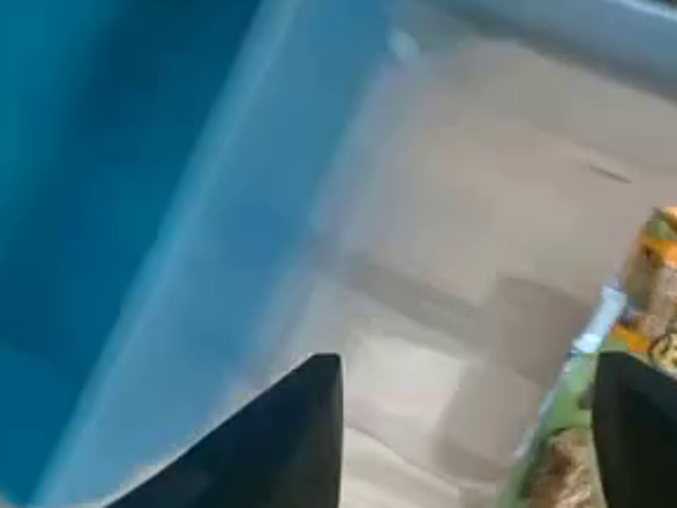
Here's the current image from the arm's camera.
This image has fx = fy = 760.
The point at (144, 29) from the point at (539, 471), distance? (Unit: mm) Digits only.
209
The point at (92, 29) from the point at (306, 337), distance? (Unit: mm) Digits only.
144
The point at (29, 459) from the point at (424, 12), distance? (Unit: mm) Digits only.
177
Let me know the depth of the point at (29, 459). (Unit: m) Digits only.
0.213
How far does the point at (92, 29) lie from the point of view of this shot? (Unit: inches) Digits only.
11.5
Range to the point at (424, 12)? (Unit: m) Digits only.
0.244
